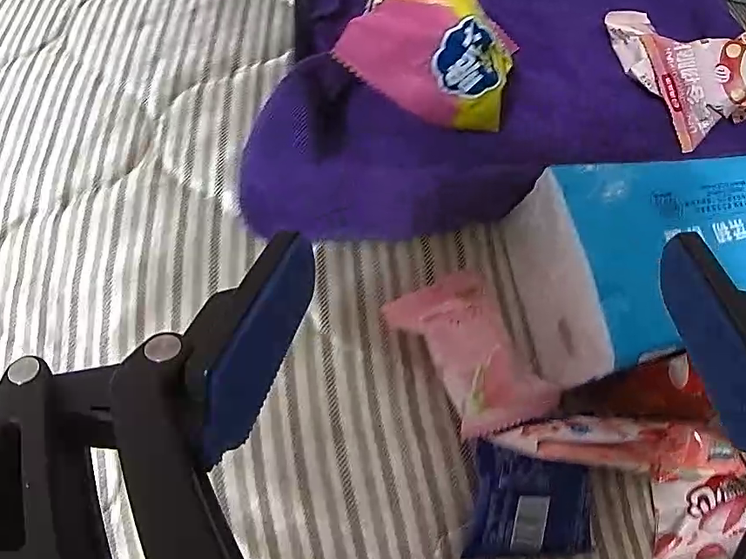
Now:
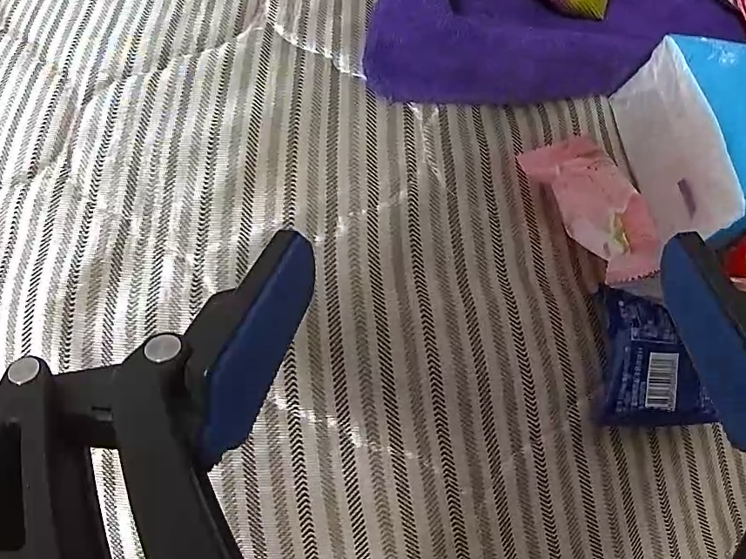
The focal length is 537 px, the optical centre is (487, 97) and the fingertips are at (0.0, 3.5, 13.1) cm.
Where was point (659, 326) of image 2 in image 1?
[530, 473]
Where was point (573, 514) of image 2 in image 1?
out of view
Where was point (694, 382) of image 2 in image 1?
[570, 517]
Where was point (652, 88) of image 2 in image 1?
[535, 222]
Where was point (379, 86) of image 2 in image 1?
[255, 228]
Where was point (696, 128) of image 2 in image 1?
[572, 272]
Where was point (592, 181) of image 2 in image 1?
[457, 333]
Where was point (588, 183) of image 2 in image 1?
[452, 335]
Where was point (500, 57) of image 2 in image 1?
[373, 195]
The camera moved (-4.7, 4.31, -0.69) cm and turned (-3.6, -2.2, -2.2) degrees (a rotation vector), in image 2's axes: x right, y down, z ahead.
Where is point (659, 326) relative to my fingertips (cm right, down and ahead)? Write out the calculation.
In image 1: (530, 473)
Lens distortion: too large to triangulate
Depth ≈ 17.5 cm
Right of the camera ≈ 6.3 cm
Down from the camera ≈ 8.3 cm
From the fingertips = (right, down, depth) - fingertips = (6.3, 8.3, 17.5) - (0.0, 3.5, 13.1) = (6.3, 4.8, 4.4) cm
Between the fingers? no
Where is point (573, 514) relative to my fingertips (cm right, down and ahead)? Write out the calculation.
In image 1: out of view, so can't triangulate
Depth ≈ 14.3 cm
Right of the camera ≈ 3.0 cm
Down from the camera ≈ 14.5 cm
From the fingertips = (right, down, depth) - fingertips = (3.0, 14.5, 14.3) - (0.0, 3.5, 13.1) = (3.0, 11.0, 1.2) cm
Between the fingers? no
